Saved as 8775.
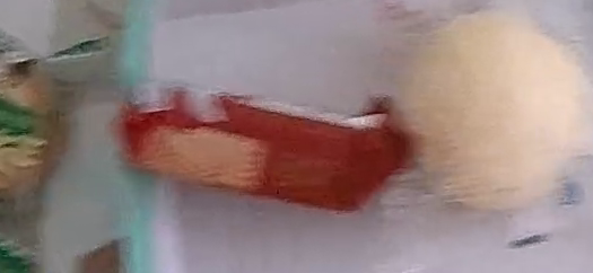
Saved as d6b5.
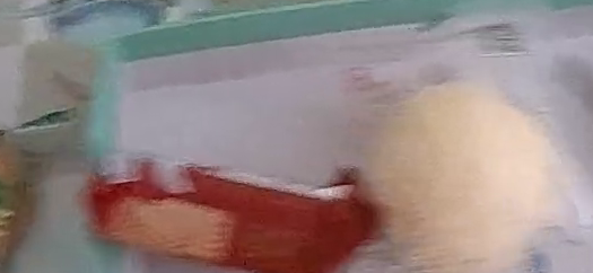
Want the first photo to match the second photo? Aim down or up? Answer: up
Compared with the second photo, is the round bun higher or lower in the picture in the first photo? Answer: higher
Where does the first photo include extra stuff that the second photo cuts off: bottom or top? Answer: bottom
